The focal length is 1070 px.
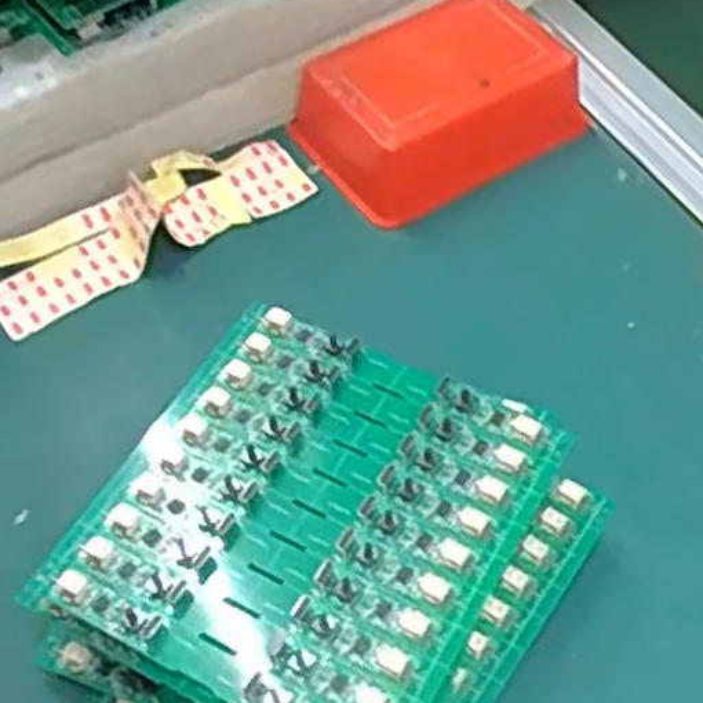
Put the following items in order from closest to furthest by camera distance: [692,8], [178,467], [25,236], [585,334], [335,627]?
1. [335,627]
2. [178,467]
3. [585,334]
4. [25,236]
5. [692,8]

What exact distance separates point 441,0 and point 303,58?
0.078 m

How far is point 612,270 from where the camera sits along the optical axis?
19.24 inches

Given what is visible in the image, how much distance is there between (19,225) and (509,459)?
281 mm

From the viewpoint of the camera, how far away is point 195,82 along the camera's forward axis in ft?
1.715

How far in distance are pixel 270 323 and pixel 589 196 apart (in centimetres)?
19.1

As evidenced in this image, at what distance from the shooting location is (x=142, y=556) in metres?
0.357

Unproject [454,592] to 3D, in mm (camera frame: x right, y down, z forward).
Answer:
(33, 78, 342)

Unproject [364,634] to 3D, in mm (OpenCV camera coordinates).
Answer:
(4, 90, 336)

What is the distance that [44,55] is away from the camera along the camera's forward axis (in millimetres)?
495

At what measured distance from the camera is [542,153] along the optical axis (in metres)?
0.539

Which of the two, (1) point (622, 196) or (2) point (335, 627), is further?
(1) point (622, 196)

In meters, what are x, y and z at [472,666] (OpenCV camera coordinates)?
(0.041, 0.107, 0.356)

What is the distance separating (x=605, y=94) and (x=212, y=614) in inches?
13.45

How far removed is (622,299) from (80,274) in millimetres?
250

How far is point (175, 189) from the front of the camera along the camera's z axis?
530 millimetres

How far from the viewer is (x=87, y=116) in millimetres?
502

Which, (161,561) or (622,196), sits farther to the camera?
(622,196)

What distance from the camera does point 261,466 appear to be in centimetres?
37.7

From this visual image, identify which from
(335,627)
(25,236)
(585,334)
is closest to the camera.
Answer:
(335,627)

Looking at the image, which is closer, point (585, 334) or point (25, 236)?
point (585, 334)

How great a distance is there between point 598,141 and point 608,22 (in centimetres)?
13.0

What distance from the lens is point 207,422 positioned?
38.8 cm
